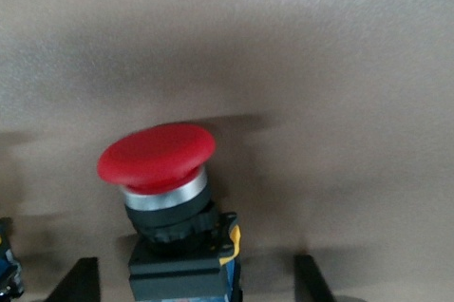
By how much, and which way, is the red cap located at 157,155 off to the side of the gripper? Left by 11 millimeters
